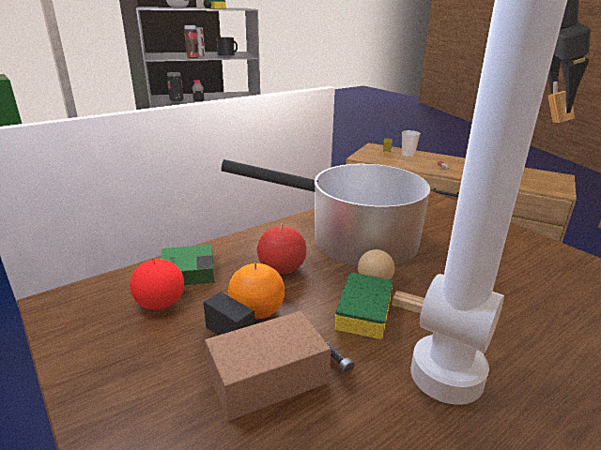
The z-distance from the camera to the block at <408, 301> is 63.2 centimetres.
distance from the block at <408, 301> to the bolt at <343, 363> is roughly 16.3 centimetres
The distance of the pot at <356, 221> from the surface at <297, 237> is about 9.9 centimetres.
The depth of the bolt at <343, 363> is 51.9 centimetres.
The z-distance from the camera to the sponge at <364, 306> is 59.2 centimetres.
